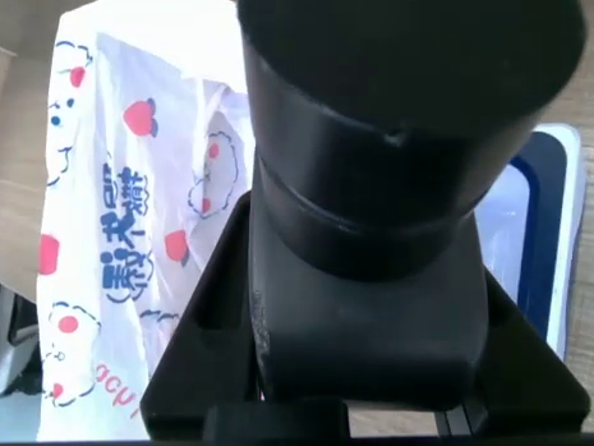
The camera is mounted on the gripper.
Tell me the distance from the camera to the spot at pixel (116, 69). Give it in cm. about 28.2 centimetres
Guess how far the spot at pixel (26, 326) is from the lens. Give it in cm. about 153.1 centimetres
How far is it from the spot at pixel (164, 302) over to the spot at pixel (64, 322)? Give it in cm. about 7.4 centimetres
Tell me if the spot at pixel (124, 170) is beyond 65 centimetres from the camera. no
